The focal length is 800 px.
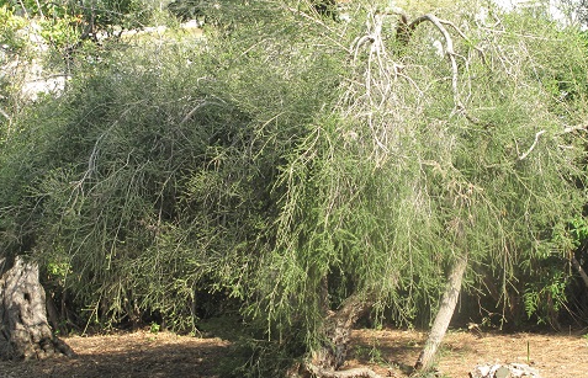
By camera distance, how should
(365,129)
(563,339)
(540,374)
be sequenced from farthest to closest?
(563,339) → (540,374) → (365,129)

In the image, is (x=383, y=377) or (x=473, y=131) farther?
(x=383, y=377)

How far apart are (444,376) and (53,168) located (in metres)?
4.08

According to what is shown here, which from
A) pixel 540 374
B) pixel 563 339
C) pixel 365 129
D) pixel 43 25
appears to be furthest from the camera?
pixel 43 25

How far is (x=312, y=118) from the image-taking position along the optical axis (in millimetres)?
5711

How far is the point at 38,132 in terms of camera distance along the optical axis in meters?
7.19

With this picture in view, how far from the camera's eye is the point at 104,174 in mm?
6514

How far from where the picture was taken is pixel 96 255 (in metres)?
6.25

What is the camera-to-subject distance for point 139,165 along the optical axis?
632 cm

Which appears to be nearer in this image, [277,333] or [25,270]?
[277,333]

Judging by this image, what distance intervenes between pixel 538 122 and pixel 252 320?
9.83 feet

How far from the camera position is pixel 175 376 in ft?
29.3

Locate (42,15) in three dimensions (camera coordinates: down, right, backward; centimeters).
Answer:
(-245, -355, -1138)

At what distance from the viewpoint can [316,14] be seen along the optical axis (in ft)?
22.0

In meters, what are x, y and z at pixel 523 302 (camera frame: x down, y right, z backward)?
(1.39, 2.81, -9.70)

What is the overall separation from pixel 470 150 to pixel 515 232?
109 cm

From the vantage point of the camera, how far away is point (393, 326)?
10714 mm

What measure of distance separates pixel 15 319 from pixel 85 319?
287 cm

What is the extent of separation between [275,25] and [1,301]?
17.9ft

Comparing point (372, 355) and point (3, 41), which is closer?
point (372, 355)

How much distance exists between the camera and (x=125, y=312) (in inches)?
399

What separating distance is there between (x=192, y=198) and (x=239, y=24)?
1.98 m

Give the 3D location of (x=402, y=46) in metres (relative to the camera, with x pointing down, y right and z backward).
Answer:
(-1.25, 0.95, -6.98)
